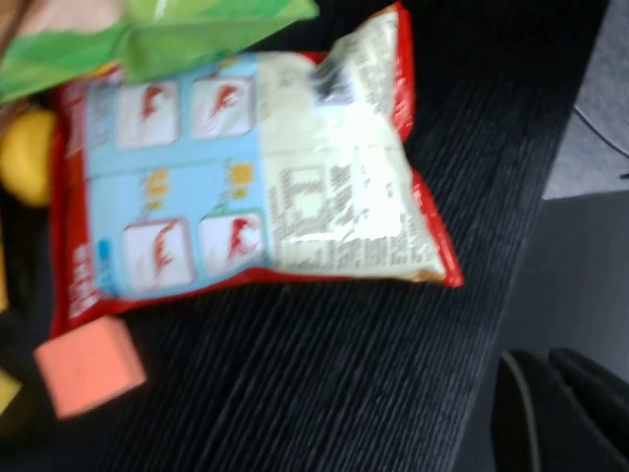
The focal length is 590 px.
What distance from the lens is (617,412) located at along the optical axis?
87mm

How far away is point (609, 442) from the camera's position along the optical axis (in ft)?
0.261

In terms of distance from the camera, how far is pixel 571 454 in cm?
7.6

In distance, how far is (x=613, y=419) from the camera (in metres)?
0.087

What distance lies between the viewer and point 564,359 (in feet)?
0.346

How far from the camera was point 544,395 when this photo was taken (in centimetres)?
9.1

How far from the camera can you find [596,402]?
9.1cm

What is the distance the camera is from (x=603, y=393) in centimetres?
9.2
